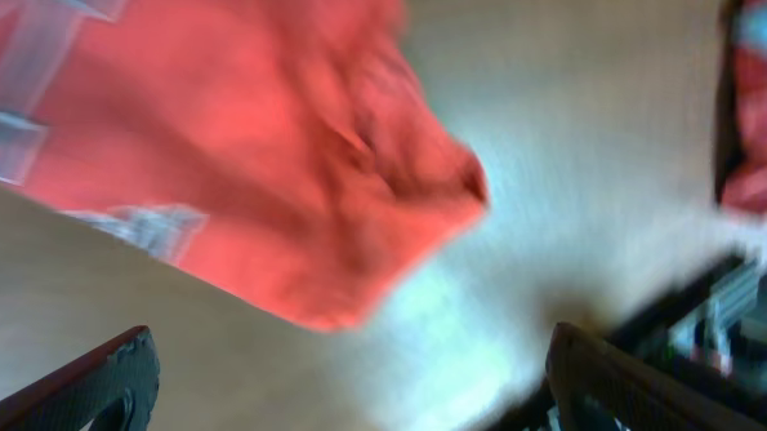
Query: Lateral shift needed to align the end effector with the cloth near [192, 103], in meters? Number only. Use signs: + is right.
Result: -0.074
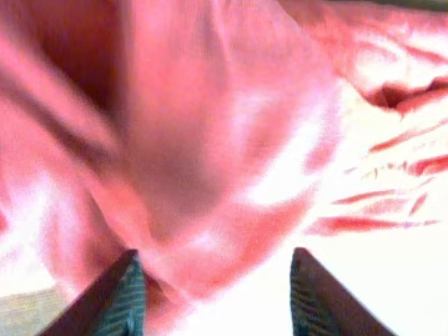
Query: Lateral shift needed to align the end effector with the cloth near [91, 103], in meters? Number only. Count right as positive.
Result: -0.047
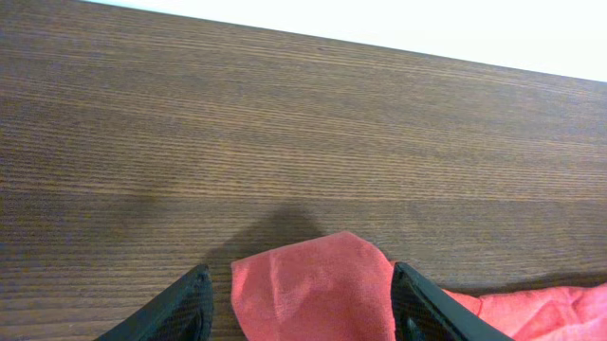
Query: Lateral shift needed to align the end effector with the cloth near [310, 287], in meters? Number only. Positive means right.
Result: +0.004
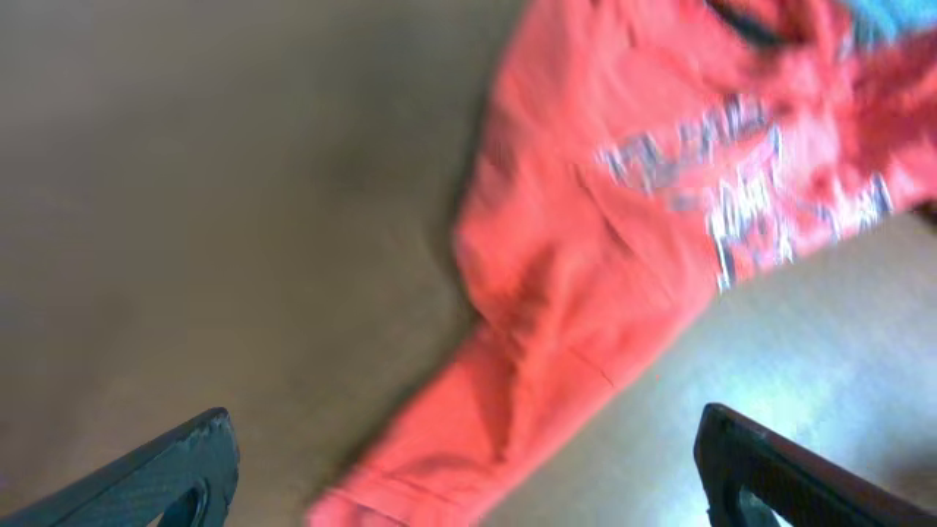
Query: Lateral shift needed to align the end effector with the cloth near [694, 152], in meters? Number only. Count right as positive.
Result: +0.191
